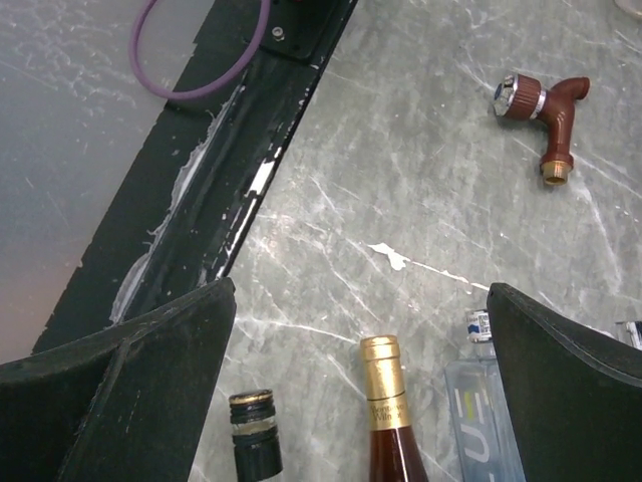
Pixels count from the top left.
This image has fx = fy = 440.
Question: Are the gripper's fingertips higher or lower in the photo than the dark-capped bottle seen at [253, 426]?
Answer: higher

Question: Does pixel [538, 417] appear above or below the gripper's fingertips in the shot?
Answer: below

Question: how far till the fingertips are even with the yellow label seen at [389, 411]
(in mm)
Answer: around 19 millimeters

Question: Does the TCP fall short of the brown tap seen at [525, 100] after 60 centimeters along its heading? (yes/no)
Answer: no

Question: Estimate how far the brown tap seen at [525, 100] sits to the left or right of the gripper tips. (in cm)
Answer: 13.3 centimeters right

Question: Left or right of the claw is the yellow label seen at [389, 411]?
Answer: right

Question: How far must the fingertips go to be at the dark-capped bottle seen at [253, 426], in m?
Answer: around 0.173 meters

